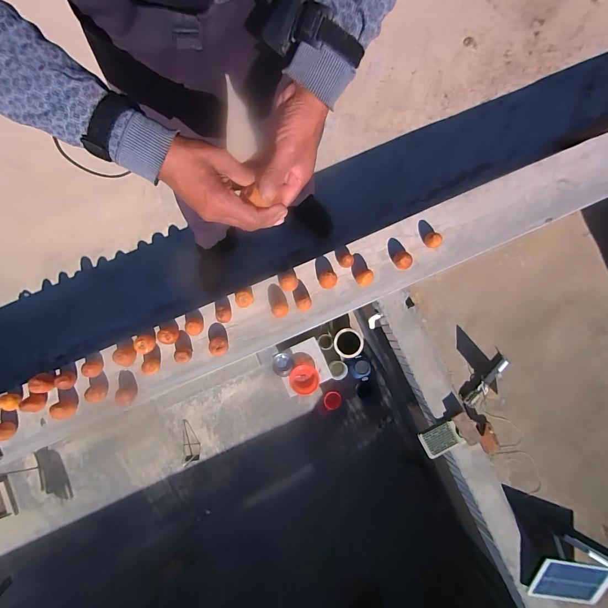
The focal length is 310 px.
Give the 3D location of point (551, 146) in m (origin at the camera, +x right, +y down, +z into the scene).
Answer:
(1.045, -0.665, 1.294)

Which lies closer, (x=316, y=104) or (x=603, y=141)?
(x=316, y=104)

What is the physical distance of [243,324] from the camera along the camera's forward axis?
923 mm

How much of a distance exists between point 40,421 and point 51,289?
2.011ft

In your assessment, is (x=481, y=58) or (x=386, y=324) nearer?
(x=481, y=58)

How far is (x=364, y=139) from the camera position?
1.347 meters

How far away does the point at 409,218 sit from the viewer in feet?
3.207

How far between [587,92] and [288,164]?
5.796 ft

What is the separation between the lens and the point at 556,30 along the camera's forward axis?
4.828ft

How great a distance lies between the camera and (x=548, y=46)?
1460 mm

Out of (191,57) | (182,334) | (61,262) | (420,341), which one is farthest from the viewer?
(420,341)

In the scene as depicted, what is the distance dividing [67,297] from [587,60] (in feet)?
8.455

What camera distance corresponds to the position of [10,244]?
1301 mm

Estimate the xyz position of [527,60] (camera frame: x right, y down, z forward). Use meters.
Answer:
(1.061, -1.153, 1.454)

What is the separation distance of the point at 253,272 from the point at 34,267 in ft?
2.987

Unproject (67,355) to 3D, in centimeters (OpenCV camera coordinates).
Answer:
(-92.3, 20.1, 119.7)

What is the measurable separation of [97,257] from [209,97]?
0.984 metres

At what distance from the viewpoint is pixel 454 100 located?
54.23 inches

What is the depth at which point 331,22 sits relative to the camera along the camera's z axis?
1.056 ft

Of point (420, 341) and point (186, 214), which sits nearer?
point (186, 214)

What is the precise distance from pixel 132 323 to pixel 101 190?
0.592 metres

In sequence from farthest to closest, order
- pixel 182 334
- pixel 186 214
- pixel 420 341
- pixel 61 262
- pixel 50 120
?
pixel 420 341
pixel 61 262
pixel 186 214
pixel 182 334
pixel 50 120

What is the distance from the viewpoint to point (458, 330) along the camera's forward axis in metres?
2.646
